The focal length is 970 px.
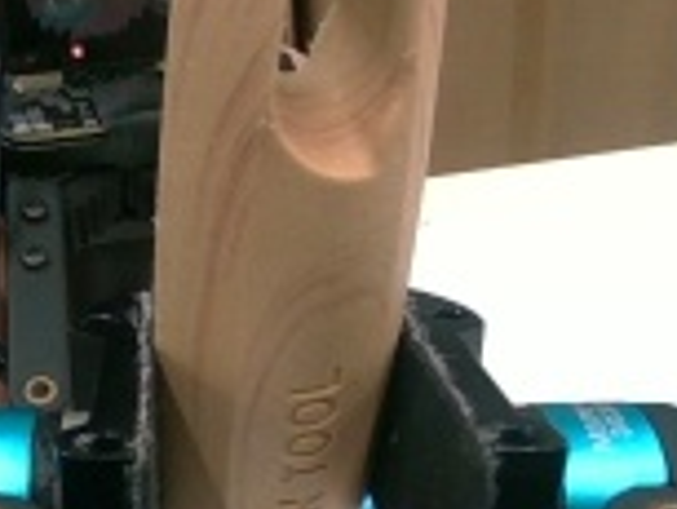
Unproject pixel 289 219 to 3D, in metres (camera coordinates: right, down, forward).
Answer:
(-0.004, -0.003, 0.077)

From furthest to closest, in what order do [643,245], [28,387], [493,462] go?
[643,245]
[28,387]
[493,462]

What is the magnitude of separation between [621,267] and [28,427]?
0.44m

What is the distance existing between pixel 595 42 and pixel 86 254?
187.7 centimetres

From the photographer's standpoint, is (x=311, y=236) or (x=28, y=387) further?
(x=28, y=387)

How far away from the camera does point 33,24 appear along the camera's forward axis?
6.64 inches

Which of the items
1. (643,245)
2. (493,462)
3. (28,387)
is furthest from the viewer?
(643,245)

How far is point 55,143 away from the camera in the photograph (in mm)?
174

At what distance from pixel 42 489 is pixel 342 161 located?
36mm

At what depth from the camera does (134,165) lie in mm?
184

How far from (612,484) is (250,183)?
0.04 meters

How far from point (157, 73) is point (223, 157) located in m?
0.12

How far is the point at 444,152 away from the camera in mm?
1964

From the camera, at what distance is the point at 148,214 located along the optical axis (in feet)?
0.63

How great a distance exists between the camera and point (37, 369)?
0.16m

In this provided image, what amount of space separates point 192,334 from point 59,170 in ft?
0.35

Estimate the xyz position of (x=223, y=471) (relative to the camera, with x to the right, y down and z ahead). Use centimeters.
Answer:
(-1.1, 2.0, 8.8)

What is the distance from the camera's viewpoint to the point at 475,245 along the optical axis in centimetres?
51.4

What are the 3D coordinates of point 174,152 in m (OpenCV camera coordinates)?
(-0.014, -0.008, 0.079)

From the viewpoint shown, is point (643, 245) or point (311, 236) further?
point (643, 245)

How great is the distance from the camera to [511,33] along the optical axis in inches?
74.56

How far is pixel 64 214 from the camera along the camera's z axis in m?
0.17
